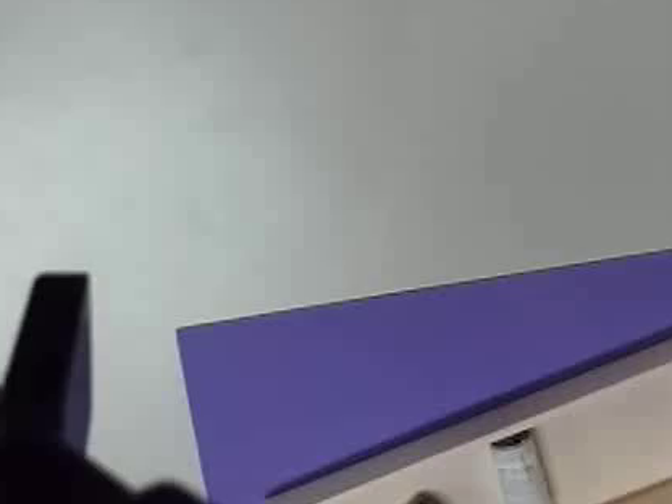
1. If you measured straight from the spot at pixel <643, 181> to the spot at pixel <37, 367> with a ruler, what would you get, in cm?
55.2 centimeters
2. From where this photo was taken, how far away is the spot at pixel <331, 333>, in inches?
25.7 inches
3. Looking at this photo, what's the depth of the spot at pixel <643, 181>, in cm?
64.4 centimeters
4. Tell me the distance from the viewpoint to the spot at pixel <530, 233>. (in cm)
64.7 centimeters
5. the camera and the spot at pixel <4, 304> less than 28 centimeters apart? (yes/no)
No
